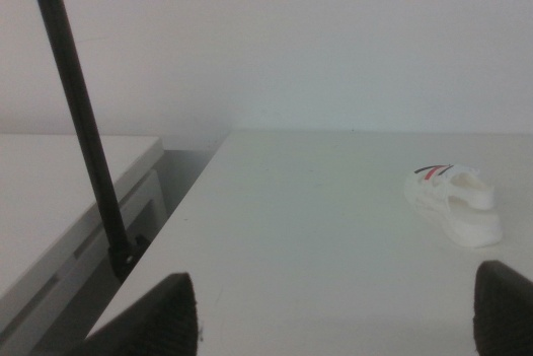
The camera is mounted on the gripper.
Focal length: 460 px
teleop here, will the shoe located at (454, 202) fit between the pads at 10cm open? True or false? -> True.
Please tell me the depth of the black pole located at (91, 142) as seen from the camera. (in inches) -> 16.8in.
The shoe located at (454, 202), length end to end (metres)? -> 0.102m.
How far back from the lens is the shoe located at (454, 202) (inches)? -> 16.5in.
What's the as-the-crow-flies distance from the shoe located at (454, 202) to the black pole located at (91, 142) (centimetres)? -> 33.9cm.
